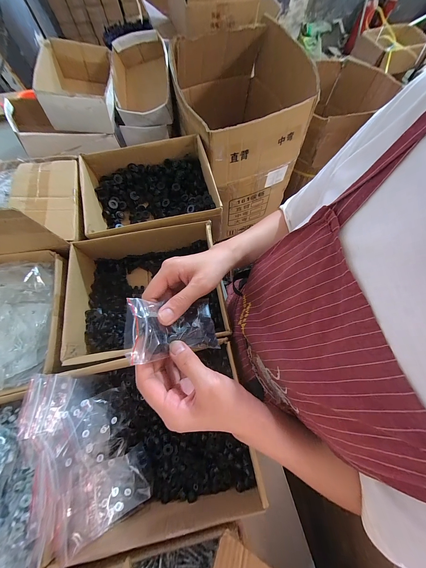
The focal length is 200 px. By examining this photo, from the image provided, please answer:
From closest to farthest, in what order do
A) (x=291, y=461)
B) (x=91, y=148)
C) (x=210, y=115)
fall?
(x=291, y=461) → (x=91, y=148) → (x=210, y=115)

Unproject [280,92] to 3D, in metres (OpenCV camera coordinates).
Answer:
(0.289, -0.819, 0.867)

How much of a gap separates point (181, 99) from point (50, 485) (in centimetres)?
81.5

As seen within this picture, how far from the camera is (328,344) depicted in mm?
194

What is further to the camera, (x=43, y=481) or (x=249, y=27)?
(x=249, y=27)

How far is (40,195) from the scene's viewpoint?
17.96 inches

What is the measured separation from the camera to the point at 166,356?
0.754 feet

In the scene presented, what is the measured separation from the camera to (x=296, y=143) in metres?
0.610

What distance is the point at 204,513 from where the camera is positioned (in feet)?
0.995

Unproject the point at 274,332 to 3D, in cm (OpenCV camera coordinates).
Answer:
(7.6, 6.0, 25.2)

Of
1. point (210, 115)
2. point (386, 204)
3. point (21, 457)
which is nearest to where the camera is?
point (386, 204)

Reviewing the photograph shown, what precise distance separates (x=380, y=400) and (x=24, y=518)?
48.5cm

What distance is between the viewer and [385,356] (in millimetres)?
156

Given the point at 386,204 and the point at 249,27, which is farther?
the point at 249,27

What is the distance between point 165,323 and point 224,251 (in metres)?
0.131

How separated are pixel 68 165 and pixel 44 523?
0.662m

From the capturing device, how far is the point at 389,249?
6.19 inches

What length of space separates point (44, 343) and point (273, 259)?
44.2 centimetres

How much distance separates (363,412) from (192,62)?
3.314 ft

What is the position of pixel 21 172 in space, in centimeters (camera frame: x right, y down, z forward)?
(-44.1, -25.8, 46.7)

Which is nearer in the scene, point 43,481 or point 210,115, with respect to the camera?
point 43,481

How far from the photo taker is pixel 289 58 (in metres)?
0.748

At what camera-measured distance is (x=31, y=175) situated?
46.8 cm
